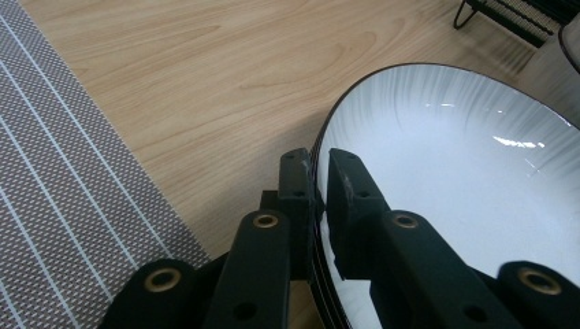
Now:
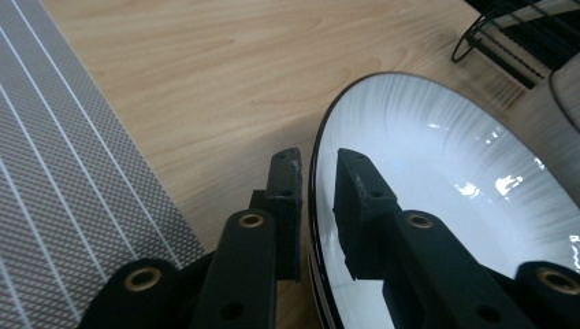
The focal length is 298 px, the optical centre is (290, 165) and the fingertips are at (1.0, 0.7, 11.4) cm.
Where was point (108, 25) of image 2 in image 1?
[89, 21]
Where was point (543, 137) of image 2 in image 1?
[558, 94]
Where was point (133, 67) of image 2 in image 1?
[116, 62]
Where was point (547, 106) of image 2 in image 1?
[558, 62]
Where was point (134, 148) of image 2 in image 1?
[122, 145]
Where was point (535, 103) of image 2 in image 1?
[544, 61]
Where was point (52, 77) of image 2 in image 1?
[35, 78]
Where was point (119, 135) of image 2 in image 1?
[105, 131]
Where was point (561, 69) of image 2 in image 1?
[571, 22]
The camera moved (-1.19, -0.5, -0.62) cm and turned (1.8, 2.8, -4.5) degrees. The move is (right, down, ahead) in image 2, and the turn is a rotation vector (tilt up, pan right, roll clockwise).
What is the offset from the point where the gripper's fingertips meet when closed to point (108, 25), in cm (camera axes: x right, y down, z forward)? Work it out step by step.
Match in image 1: (89, 21)
Lens distortion: small
Without the rotation = (89, 21) rotated by (-1.8, -2.8, 4.5) degrees = (82, 12)
Shift in x = 82 − 108 = -26 px
Pixels from centre = 82 − 290 = -208 px
Depth = (focal length × move right − pixels from centre × move ahead) ÷ shift = (298 × (-1.19) − (-208) × (-0.62)) ÷ (-26) = (-354.62 − 128.96) ÷ (-26) = -483.58 ÷ (-26) = 18.6 cm
Right of the camera ≈ -11.5 cm
Down from the camera ≈ -8.8 cm
Offset = (right, down, depth) − fingertips = (-11.5, -8.8, 18.6) − (1.0, 0.7, 11.4) = (-12.5, -9.5, 7.2) cm
Is that point where the fingertips would close? no
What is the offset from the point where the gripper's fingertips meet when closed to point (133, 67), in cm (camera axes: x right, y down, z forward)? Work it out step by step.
Match in image 1: (116, 62)
Lens distortion: small
Without the rotation = (116, 62) rotated by (-1.8, -2.8, 4.5) degrees = (107, 55)
Shift in x = 107 − 133 = -26 px
Pixels from centre = 107 − 290 = -183 px
Depth = (focal length × move right − pixels from centre × move ahead) ÷ shift = (298 × (-1.19) − (-183) × (-0.62)) ÷ (-26) = (-354.62 − 113.46) ÷ (-26) = -468.08 ÷ (-26) = 18.0 cm
Right of the camera = (x − centre x) × depth ÷ focal length = (133 − 290) × 18.0 ÷ 298 = -9.5 cm
Down from the camera = (y − centre y) × depth ÷ focal length = (67 − 165) × 18.0 ÷ 298 = -5.9 cm
Offset = (right, down, depth) − fingertips = (-9.5, -5.9, 18.0) − (1.0, 0.7, 11.4) = (-10.5, -6.6, 6.6) cm
Is that point where the fingertips would close? no
